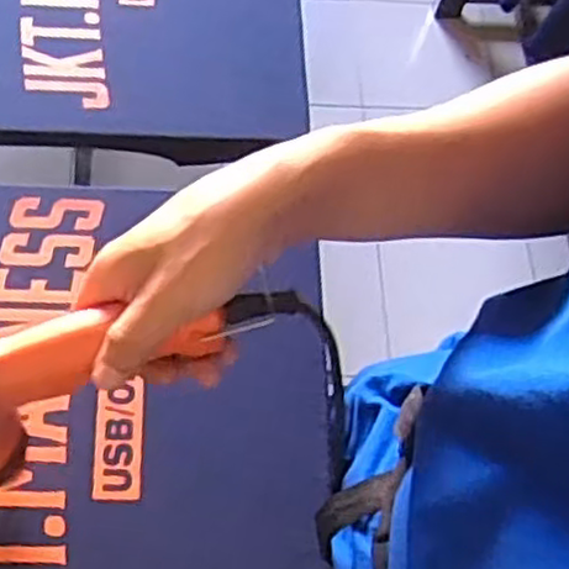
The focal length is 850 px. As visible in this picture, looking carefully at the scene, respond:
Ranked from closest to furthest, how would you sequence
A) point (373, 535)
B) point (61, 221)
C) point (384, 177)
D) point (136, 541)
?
point (384, 177), point (373, 535), point (136, 541), point (61, 221)

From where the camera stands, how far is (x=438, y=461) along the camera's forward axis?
42.4 centimetres

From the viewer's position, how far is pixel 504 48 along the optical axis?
2132mm

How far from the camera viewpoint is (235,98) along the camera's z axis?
0.789 m

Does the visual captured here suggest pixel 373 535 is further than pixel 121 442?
No

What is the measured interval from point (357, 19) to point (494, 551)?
194.2 centimetres

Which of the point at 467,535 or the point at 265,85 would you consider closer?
the point at 467,535

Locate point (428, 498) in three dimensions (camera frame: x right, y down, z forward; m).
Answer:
(0.070, 0.105, 0.425)

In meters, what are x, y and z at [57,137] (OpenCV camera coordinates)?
(-0.197, -0.128, 0.723)

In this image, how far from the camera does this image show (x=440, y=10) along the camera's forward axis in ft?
6.801

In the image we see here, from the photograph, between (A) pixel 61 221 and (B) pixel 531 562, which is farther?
(A) pixel 61 221

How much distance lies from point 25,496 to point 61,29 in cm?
43.3

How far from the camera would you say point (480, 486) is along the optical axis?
399 millimetres

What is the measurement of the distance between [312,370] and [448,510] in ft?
0.718

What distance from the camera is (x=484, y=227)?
0.482 m

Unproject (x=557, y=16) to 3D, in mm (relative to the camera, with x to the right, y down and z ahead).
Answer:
(412, -407, 1331)

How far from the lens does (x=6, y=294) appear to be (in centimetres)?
64.2

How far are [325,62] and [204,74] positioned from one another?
150.1cm

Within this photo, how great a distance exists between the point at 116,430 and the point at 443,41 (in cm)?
184.6

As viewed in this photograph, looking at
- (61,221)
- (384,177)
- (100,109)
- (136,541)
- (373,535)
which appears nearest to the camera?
(384,177)

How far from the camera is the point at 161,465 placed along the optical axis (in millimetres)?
601

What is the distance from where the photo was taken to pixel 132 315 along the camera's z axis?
38.7cm

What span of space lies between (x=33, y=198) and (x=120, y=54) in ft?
0.603
